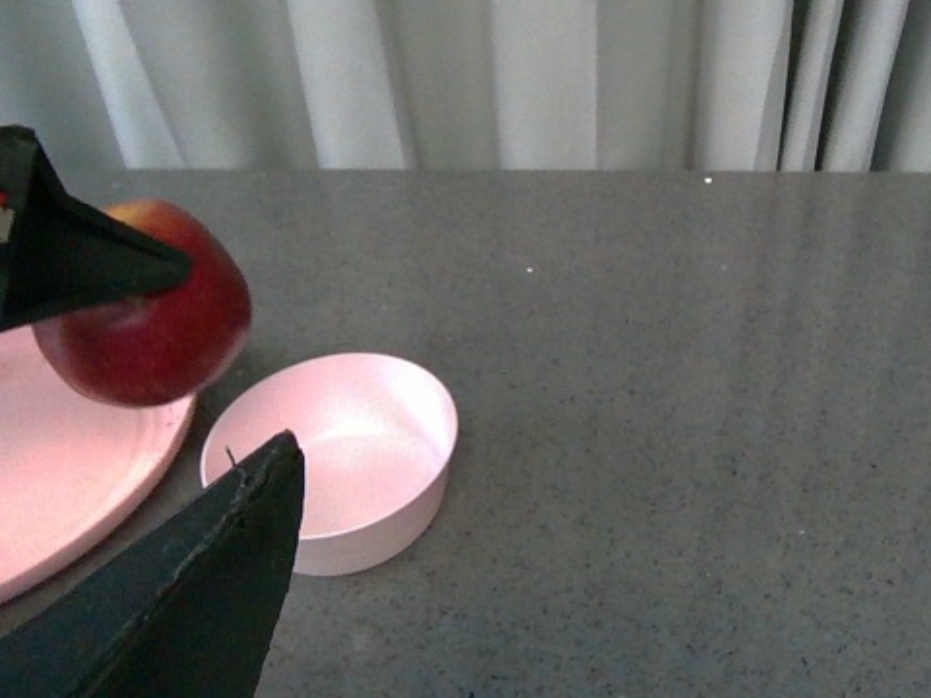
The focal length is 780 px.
What's the distance from the claw tips to the apple @ <152, 349>? Tell me briefly. -> It's 25.7 centimeters.
Would you say the bowl @ <371, 417> is left or right of the gripper? Tell me briefly. -> Left!
does the tool need to go right to center on the plate @ <43, 466>
Return a boolean. -> false
Please report the up or down distance, in the wrist camera image, between the gripper's pointing line and the plate @ <43, 466>. Tell me briefly. -> Shift 22.1 centimeters down to line up.
